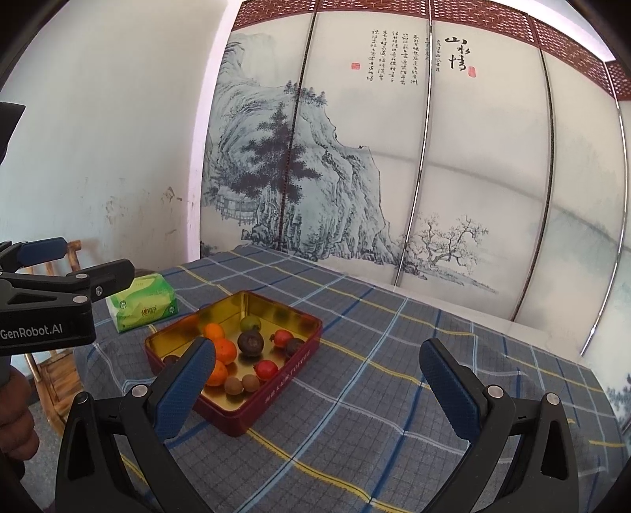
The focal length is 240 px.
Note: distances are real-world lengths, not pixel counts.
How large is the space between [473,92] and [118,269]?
1.025m

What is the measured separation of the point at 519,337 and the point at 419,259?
0.449 metres

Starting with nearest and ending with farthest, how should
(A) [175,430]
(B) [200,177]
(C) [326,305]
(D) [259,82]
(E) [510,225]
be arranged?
(A) [175,430] < (C) [326,305] < (E) [510,225] < (D) [259,82] < (B) [200,177]

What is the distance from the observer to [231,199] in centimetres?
102.8

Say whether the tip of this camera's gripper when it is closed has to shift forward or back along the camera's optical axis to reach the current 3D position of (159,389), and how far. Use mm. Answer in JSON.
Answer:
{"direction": "back", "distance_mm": 66}

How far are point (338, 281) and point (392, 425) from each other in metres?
0.481

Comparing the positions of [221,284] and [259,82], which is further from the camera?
[259,82]

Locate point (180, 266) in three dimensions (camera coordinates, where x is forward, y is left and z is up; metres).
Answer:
(0.620, 0.390, 0.003)

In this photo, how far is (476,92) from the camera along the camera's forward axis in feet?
1.808

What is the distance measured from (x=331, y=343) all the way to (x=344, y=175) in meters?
0.627

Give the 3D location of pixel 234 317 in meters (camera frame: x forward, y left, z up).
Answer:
(0.440, 0.156, -0.095)

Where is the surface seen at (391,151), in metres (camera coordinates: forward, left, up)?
(0.751, -0.261, 0.403)

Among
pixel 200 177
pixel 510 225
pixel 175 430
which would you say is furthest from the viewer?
pixel 200 177

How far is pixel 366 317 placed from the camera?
1.726 feet

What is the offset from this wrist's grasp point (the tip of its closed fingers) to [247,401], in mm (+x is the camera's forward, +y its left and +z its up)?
(89, 73, -103)

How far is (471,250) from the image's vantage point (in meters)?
0.713

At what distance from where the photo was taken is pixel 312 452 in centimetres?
21.2

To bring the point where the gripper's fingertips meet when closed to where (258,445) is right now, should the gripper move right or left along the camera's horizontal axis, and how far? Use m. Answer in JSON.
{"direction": "left", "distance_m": 0.065}

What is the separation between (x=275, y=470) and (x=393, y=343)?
32.7 centimetres

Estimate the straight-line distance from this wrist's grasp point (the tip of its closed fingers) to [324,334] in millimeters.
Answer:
330

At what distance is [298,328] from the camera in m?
0.423

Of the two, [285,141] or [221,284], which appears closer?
[221,284]

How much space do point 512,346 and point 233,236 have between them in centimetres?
114.8

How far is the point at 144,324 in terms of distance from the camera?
1.133 ft

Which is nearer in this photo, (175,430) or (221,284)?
(175,430)

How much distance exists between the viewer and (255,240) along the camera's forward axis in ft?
3.419

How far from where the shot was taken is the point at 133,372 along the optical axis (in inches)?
9.49
